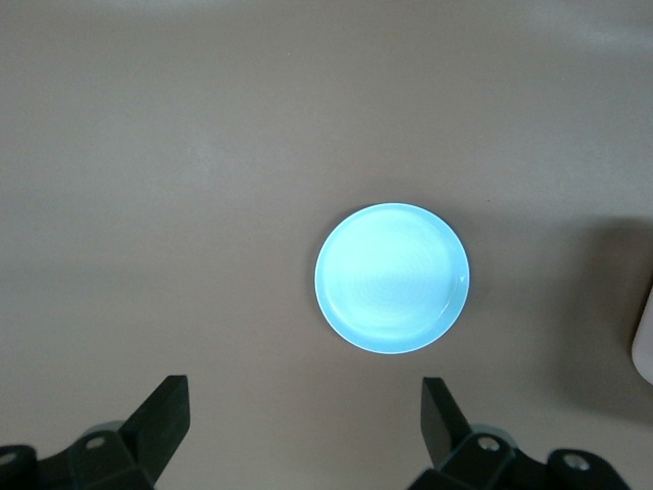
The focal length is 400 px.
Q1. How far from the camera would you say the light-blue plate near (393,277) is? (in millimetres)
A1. 489 mm.

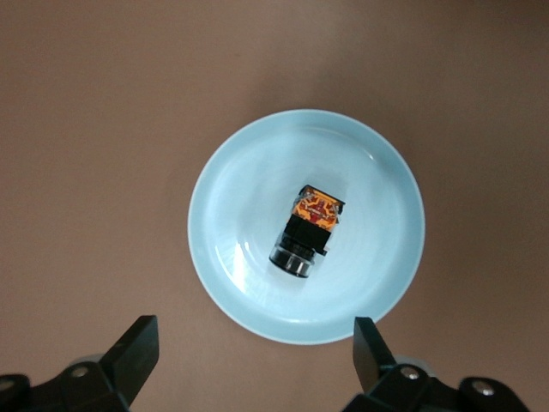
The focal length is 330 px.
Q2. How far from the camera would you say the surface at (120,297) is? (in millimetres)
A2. 289 mm.

